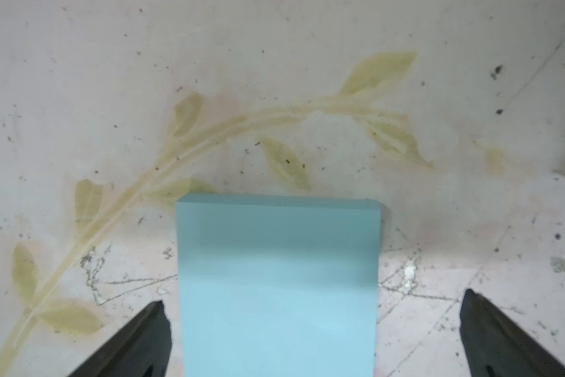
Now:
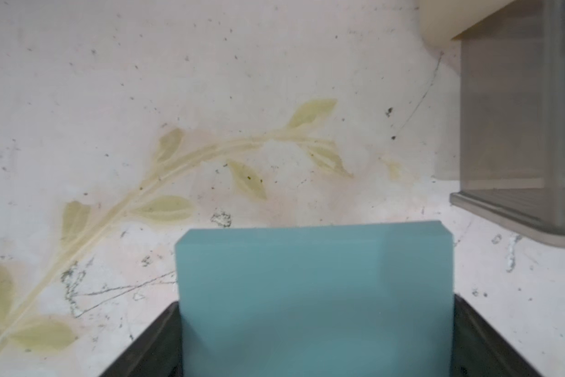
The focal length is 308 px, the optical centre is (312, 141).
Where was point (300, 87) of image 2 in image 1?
[360, 35]
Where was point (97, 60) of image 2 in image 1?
[94, 1]
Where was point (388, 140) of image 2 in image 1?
[490, 116]
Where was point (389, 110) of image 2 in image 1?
[496, 70]
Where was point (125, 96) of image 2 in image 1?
[131, 50]
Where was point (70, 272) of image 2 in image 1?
[88, 258]
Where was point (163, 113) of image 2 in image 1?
[177, 73]
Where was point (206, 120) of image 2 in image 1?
[232, 83]
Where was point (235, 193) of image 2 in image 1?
[270, 181]
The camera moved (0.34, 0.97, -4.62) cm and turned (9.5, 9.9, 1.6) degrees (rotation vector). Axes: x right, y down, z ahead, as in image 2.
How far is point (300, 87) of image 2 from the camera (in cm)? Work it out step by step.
Match in image 1: (360, 35)
Lens distortion: small, but non-square pixels can throw off triangulation
Estimated depth ≈ 16.5 cm
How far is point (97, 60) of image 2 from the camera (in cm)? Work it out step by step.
Match in image 1: (94, 1)
Lens distortion: small, but non-square pixels can throw off triangulation
Estimated depth ≈ 15.4 cm
